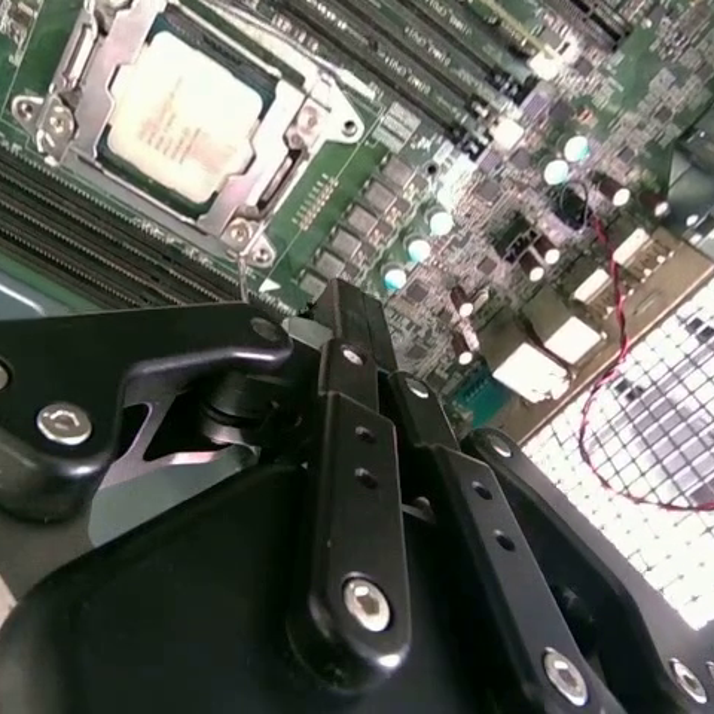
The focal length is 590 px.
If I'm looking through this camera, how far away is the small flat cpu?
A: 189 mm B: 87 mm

A

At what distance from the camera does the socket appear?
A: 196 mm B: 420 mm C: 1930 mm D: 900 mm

A

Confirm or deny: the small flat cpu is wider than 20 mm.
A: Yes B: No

A

